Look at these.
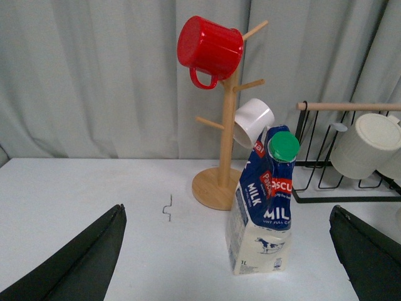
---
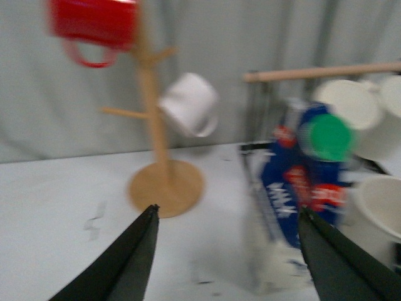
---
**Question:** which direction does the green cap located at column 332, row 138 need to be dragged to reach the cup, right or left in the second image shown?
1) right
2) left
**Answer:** 2

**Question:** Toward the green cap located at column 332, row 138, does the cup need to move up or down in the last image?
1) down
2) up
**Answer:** 1

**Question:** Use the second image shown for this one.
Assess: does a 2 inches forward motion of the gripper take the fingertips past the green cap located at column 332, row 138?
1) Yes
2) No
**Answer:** 2

